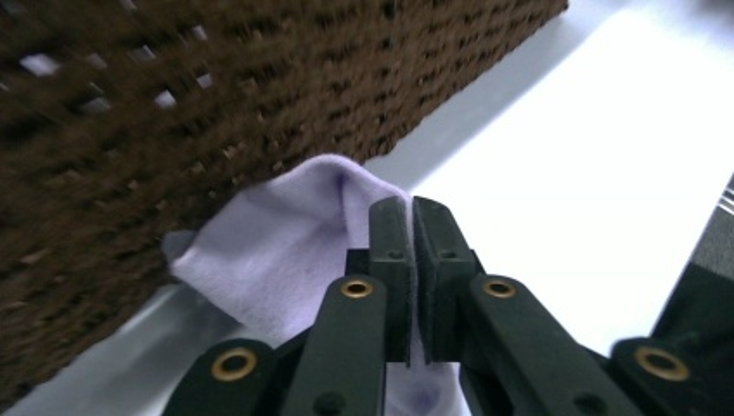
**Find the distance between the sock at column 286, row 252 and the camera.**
about 4.7 inches

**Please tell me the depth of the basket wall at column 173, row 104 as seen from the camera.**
about 3.5 inches

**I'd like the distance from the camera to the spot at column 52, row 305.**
about 4.0 inches

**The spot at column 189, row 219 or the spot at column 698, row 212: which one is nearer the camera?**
the spot at column 189, row 219

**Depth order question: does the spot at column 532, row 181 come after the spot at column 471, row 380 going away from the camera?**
yes

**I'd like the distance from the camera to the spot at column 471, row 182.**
about 7.1 inches

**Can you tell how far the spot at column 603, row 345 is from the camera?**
about 5.5 inches

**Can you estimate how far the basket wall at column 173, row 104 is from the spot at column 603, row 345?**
about 6.4 inches

